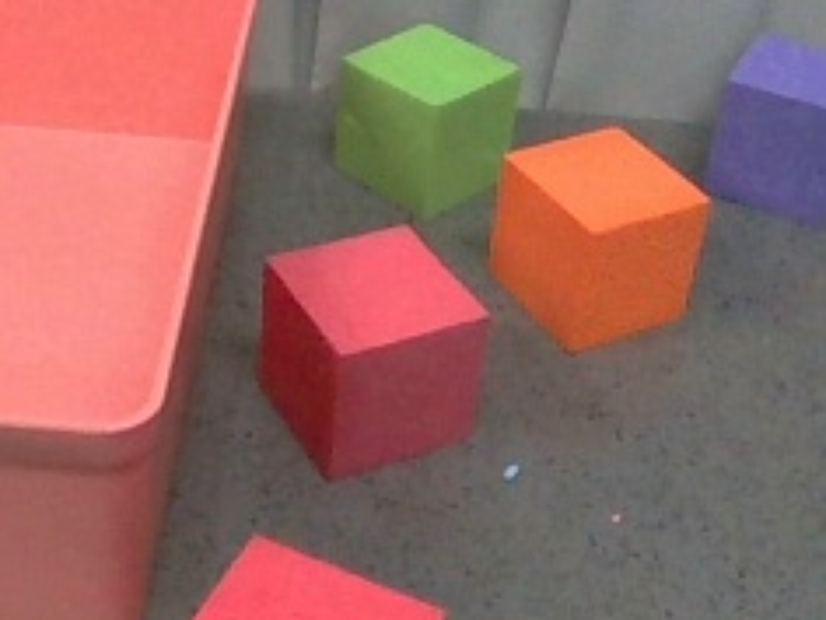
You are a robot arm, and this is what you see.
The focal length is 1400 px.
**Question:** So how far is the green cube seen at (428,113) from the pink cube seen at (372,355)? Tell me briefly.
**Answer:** Roughly 185 mm.

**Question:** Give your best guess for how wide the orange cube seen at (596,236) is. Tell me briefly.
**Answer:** The orange cube seen at (596,236): about 93 mm.

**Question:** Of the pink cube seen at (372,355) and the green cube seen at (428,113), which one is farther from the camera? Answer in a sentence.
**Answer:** The green cube sits farther back.

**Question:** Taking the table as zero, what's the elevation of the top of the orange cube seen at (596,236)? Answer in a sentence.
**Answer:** It reaches 61 mm.

